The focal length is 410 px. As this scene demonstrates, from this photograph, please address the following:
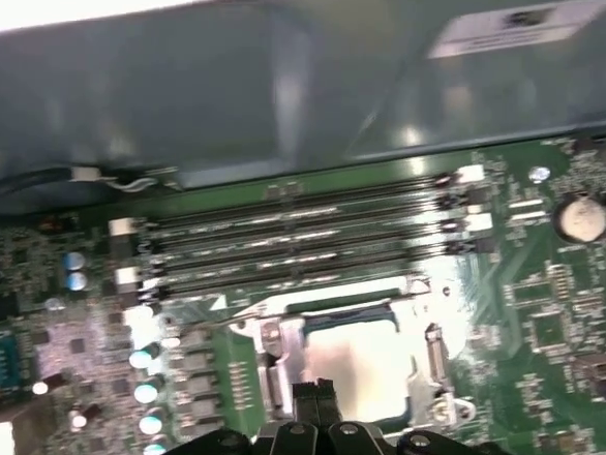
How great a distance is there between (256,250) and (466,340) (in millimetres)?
104

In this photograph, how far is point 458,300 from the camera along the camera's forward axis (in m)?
0.189

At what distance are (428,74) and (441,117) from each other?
0.044m

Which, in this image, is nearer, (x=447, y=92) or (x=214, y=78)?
(x=214, y=78)

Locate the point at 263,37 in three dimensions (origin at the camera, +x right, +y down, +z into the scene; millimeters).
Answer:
(-7, -33, 71)

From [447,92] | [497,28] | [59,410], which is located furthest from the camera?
[59,410]

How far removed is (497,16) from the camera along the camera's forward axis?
0.075 meters

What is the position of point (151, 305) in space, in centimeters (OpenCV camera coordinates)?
(-6.7, 3.4, 17.7)

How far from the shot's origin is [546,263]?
0.192 meters

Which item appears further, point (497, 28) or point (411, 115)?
point (411, 115)

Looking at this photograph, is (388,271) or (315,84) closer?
(315,84)

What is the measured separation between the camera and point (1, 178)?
0.404 feet

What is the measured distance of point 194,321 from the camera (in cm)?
18.2

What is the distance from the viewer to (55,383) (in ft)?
0.567

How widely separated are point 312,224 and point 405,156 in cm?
5.2

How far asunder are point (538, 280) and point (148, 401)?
184 mm

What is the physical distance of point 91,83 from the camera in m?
0.079

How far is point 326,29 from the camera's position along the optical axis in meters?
0.071

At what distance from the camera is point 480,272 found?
7.47 inches

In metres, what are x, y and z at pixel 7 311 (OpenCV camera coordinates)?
(-0.129, 0.037, 0.172)

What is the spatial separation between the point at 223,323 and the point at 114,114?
11.2 centimetres

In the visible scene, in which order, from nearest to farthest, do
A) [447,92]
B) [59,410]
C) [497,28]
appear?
[497,28]
[447,92]
[59,410]

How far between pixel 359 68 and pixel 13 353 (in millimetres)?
187
